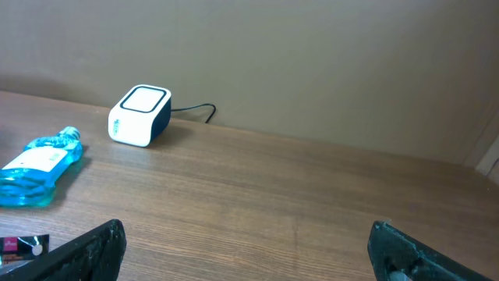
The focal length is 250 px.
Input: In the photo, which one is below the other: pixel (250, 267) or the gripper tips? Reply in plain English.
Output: Pixel (250, 267) appears below the gripper tips in the photo.
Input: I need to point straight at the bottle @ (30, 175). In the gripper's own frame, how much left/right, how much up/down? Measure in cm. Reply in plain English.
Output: Go 28.4 centimeters to the left and 10.6 centimeters down.
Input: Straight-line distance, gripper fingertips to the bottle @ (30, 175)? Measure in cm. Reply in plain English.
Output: Around 36.5 centimeters to the bottle @ (30, 175).
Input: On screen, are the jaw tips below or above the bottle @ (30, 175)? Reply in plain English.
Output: In the camera image, the jaw tips are below the bottle @ (30, 175).
